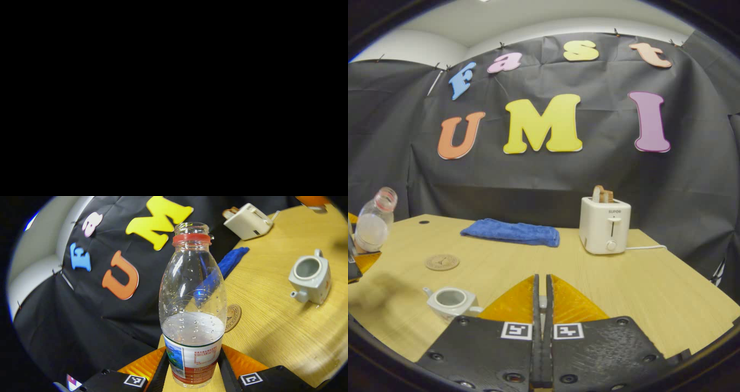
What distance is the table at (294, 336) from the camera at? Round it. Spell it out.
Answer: ten centimetres
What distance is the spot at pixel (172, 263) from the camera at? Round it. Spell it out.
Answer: ten centimetres
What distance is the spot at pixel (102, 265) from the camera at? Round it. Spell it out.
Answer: sixty-nine centimetres
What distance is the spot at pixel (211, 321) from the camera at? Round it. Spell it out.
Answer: nine centimetres
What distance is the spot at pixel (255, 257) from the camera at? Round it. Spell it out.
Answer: thirty-five centimetres
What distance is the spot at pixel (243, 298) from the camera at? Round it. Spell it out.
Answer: twenty-nine centimetres
